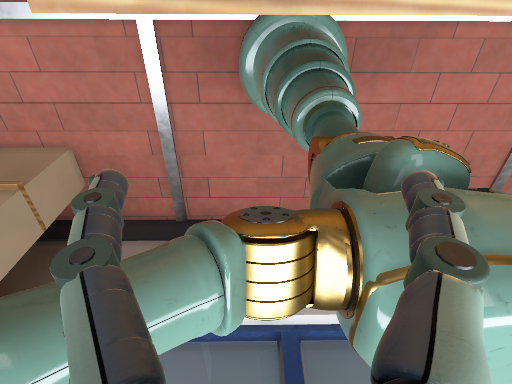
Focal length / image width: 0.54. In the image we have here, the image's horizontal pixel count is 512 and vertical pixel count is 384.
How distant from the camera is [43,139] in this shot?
5.112 feet

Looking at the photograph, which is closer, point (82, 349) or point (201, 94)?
point (82, 349)

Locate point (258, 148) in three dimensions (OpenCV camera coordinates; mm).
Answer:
(14, -248, 1607)

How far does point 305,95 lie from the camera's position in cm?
65.9

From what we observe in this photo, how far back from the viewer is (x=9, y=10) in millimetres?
1205

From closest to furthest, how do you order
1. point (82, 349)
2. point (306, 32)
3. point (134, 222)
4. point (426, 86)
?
point (82, 349) → point (306, 32) → point (426, 86) → point (134, 222)

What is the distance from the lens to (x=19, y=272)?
60.98 inches

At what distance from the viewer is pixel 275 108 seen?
32.04 inches

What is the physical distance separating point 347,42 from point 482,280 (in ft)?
4.893

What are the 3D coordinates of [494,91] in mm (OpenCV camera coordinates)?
(1221, -515, 1444)

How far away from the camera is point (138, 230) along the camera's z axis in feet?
5.918

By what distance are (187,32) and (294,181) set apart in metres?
0.971

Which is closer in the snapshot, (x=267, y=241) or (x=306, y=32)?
(x=267, y=241)

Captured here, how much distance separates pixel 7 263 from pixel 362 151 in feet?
4.799

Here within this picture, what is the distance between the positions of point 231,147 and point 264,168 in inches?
9.24

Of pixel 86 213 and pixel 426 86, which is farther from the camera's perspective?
pixel 426 86

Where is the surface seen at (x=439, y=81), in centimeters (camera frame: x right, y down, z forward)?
(91.9, -55.3, 141.2)

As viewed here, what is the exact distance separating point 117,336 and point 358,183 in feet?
1.280

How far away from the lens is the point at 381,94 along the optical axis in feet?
4.740

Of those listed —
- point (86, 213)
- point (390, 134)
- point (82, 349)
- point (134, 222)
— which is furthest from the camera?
point (134, 222)

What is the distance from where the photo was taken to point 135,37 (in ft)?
4.215

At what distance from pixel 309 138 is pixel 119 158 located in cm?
133.6

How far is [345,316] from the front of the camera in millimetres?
273
